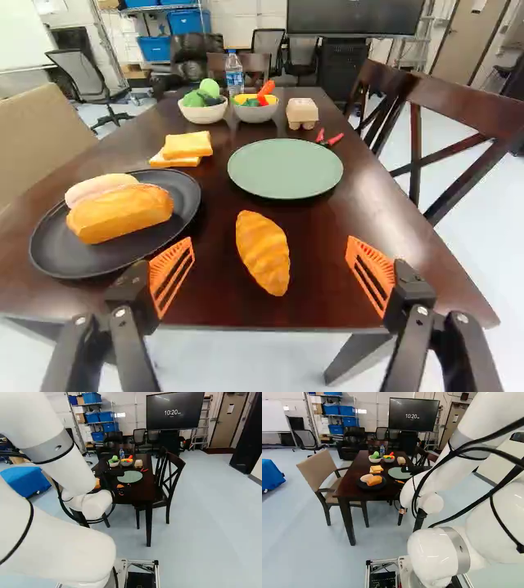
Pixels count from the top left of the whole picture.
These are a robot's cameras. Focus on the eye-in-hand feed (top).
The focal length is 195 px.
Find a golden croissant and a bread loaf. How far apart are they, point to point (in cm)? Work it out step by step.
Golden croissant: pixel (264, 253), depth: about 24.0 cm
Bread loaf: pixel (121, 214), depth: about 27.9 cm
Gap across the image: about 21.2 cm
Depth gap = 27.9 - 24.0 = 3.9 cm
Total distance = sqrt(gap across the image^2 + depth gap^2) = sqrt(21.2^2 + 3.9^2) = 21.6 cm
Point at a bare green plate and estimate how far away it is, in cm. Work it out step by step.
Pixel: (285, 168)
Edge pixels: (227, 168), (342, 168)
Size in the image = 342 - 227 = 115 px
Physical size: about 25.5 cm
Distance from the camera = focal length * physical size / size in the image = 195 * 25.5 / 115 = 43.2 cm
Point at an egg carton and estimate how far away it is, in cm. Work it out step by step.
Pixel: (302, 112)
Edge pixels: (285, 113), (318, 113)
Size in the image = 318 - 285 = 33 px
Physical size: about 9.9 cm
Distance from the camera = focal length * physical size / size in the image = 195 * 9.9 / 33 = 58.5 cm
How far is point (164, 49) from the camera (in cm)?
294.8
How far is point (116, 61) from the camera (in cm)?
338.4
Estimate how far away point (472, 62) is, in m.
3.418
